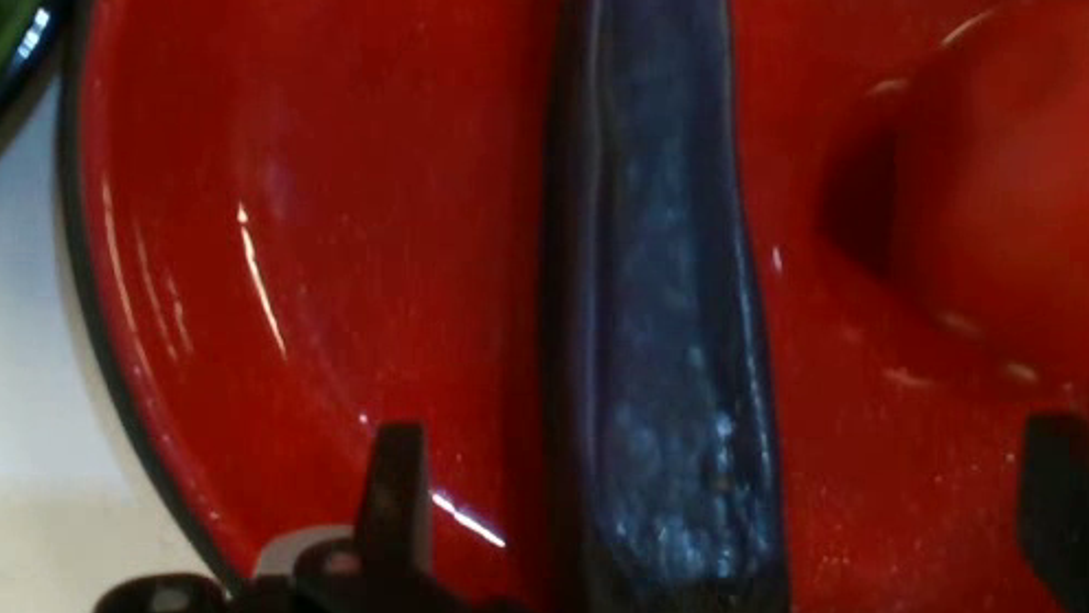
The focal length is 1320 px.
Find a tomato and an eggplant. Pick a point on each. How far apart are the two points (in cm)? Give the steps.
Tomato: pixel (1041, 205), depth ≈ 22.7 cm
Eggplant: pixel (659, 251), depth ≈ 23.0 cm
Offset across the image ≈ 6.4 cm
Depth offset = 23.0 - 22.7 = 0.3 cm
Total distance = √(offset across the image² + depth offset²) = √(6.4² + 0.3²) = 6.4 cm
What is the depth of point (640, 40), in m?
0.24
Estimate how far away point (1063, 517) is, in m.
0.16
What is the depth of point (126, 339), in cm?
22.2
